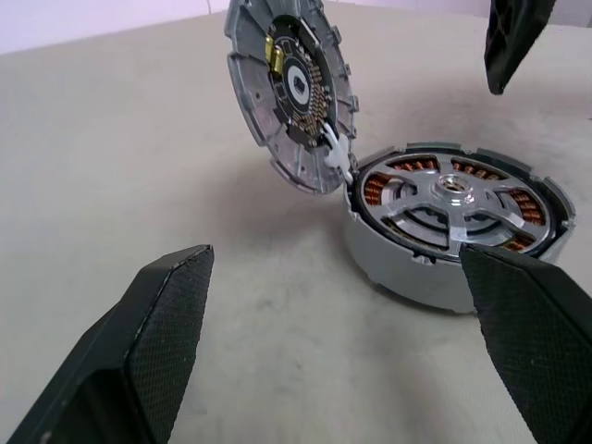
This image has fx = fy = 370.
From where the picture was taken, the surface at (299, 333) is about 13.9 centimetres away.
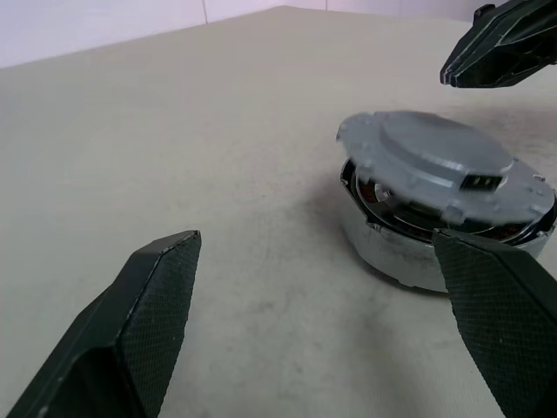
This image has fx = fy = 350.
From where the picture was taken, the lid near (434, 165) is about 13.0 centimetres away.
